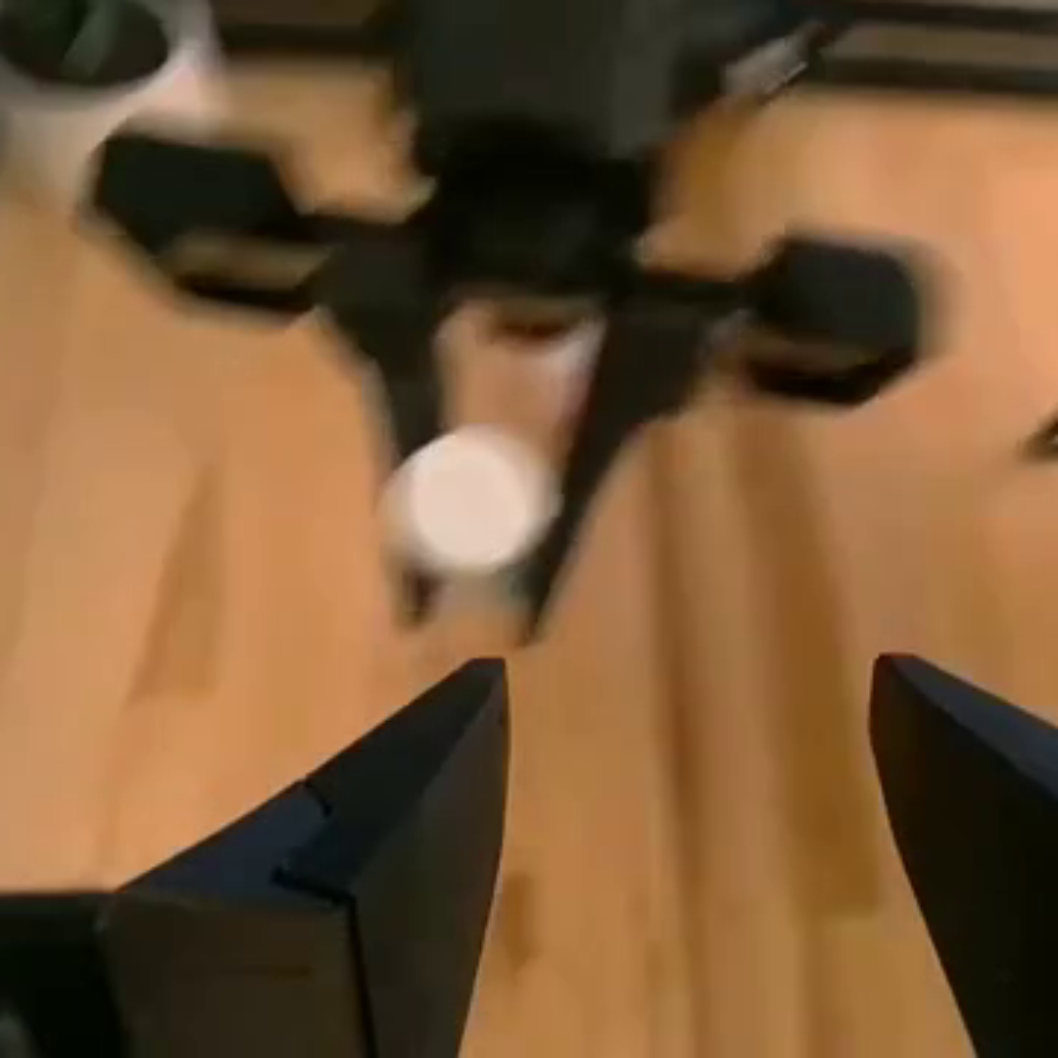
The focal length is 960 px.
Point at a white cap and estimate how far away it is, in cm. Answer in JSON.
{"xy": [468, 501], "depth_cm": 17.7}
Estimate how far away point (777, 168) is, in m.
0.537
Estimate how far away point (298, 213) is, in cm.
20.6
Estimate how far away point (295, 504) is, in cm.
42.1
